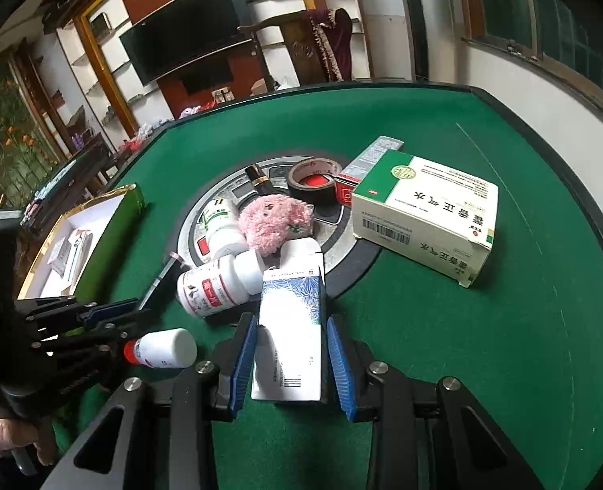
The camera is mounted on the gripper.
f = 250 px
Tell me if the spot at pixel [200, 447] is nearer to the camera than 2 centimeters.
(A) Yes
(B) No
B

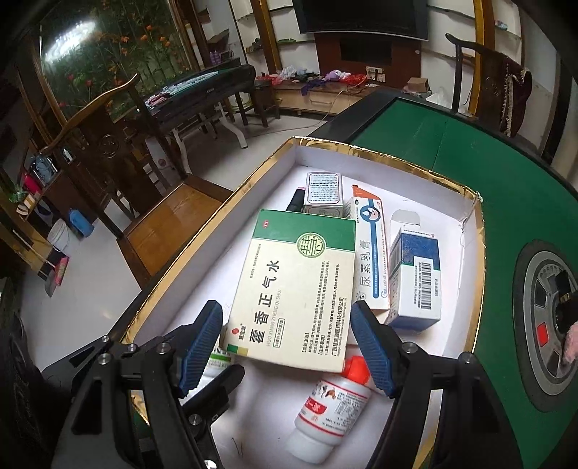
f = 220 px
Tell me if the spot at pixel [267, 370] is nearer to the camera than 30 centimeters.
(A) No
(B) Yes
B

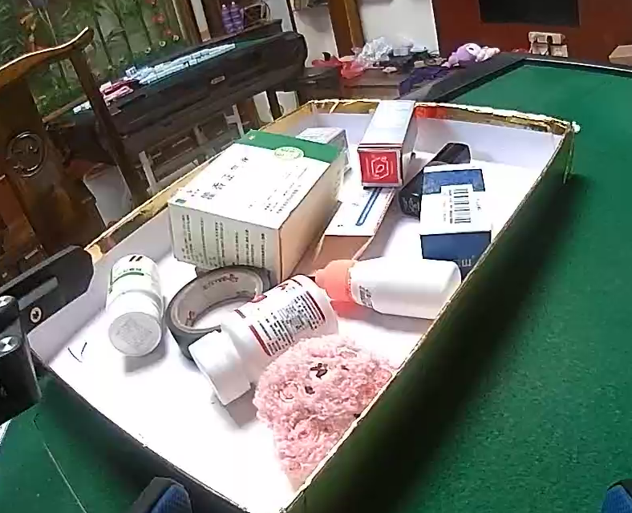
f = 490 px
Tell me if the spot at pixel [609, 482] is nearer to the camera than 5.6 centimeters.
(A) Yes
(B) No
B

